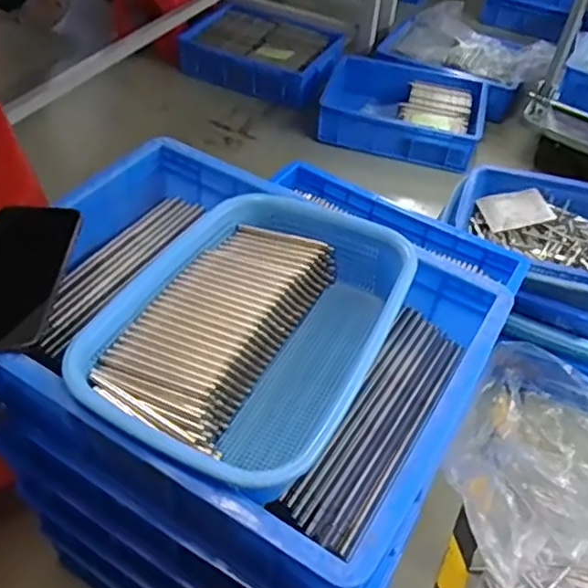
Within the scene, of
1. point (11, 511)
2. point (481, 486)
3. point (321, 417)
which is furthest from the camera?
point (481, 486)

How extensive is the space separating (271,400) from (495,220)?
0.68 meters

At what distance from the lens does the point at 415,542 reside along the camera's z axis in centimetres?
92.1

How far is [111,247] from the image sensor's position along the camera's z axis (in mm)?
645

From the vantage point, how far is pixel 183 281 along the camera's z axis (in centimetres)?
56.7

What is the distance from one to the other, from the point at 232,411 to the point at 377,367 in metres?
0.13

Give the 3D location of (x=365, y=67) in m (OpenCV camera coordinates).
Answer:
(0.201, -0.634, 1.756)

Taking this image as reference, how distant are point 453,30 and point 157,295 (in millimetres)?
1595

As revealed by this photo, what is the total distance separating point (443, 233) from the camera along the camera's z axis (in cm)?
95.7

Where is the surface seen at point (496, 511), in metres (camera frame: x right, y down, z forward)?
(0.295, 0.318, 0.912)

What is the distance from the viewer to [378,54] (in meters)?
1.82

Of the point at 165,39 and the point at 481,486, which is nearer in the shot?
the point at 481,486

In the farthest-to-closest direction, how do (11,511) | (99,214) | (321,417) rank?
1. (11,511)
2. (99,214)
3. (321,417)

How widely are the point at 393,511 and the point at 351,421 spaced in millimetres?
112

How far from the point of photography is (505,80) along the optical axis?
1.69m

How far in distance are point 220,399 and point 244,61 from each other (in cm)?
137.8

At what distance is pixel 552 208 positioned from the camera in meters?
1.07

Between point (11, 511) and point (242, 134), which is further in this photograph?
point (242, 134)

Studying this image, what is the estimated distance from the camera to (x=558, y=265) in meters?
1.00

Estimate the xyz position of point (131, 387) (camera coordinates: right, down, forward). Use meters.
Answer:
(-0.123, 0.071, 0.473)

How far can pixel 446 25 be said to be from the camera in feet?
5.99

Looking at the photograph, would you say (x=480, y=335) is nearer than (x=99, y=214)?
Yes

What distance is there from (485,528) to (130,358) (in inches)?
23.60
